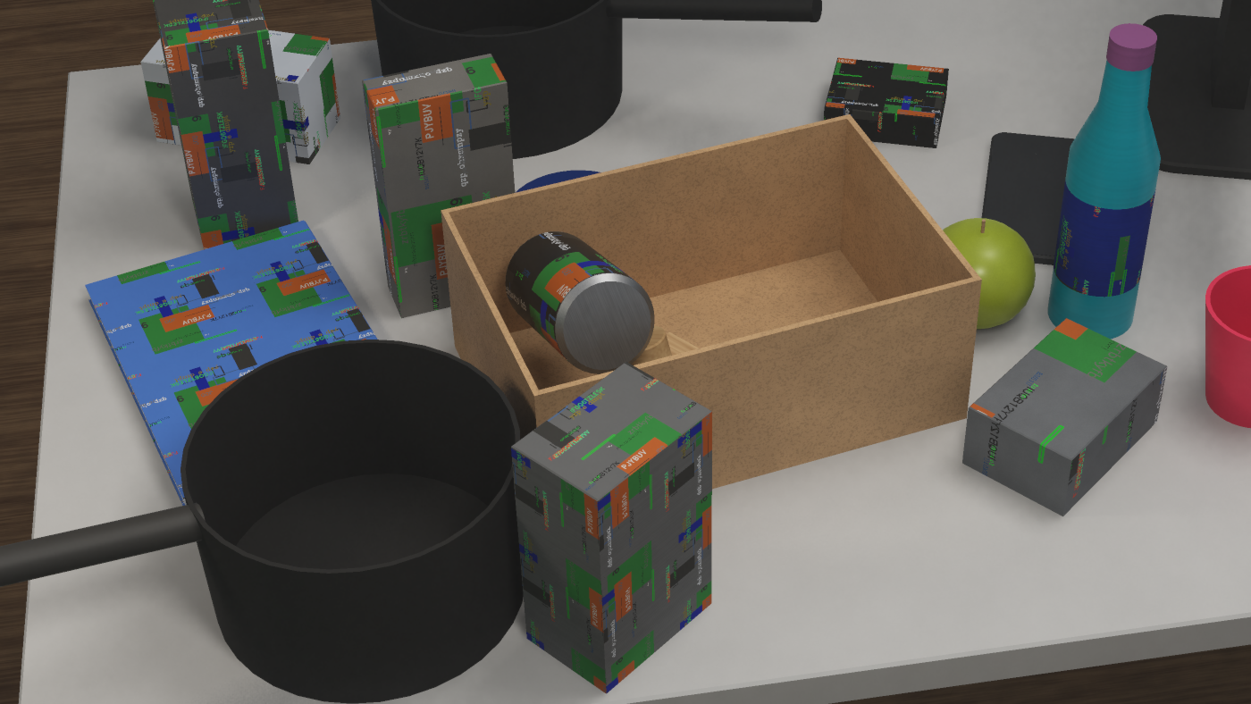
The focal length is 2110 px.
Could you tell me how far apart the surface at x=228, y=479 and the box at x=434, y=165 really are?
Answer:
0.27 m
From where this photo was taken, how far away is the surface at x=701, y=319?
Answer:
1.50 m
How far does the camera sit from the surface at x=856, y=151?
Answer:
1.48 m
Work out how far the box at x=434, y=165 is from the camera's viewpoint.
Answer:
1.44 m
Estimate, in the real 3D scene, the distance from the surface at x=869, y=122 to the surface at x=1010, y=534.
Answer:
0.44 m
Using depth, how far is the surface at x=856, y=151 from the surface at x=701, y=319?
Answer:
0.16 m
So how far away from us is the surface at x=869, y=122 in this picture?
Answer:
1.65 m
